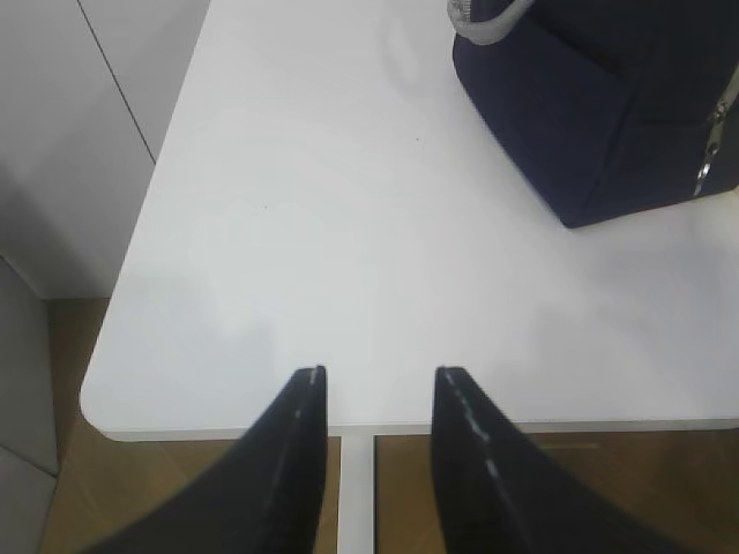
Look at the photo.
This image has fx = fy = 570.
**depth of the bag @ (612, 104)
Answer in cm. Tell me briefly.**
The distance from the camera to the bag @ (612, 104) is 33.7 centimeters.

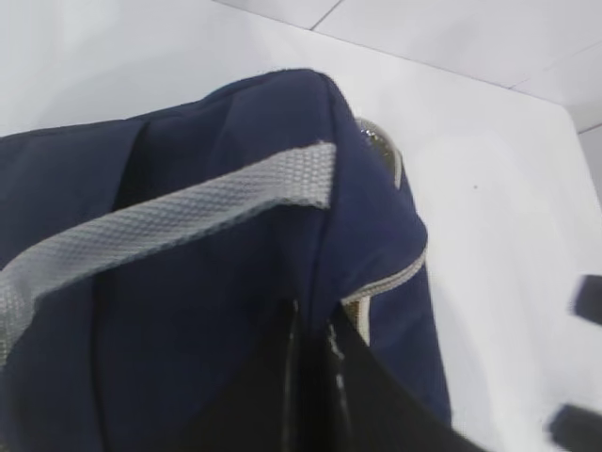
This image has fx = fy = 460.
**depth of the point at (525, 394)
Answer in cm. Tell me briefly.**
The distance from the camera to the point at (525, 394) is 56.1 centimeters.

